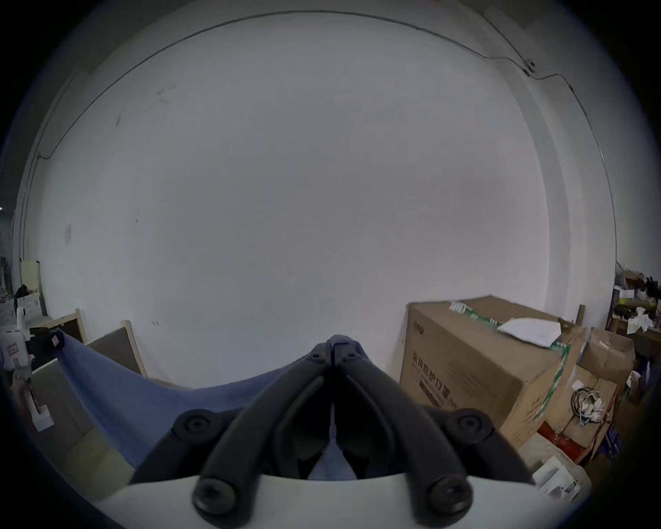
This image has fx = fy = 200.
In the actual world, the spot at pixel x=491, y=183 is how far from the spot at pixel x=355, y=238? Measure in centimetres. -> 88.3 centimetres
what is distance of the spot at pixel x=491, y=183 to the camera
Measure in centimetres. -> 79.3 centimetres
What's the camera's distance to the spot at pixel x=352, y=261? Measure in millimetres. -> 774 millimetres
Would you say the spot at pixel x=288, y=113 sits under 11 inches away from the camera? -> no
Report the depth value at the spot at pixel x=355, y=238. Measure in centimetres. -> 76.6 centimetres
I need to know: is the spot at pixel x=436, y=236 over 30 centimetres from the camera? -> yes
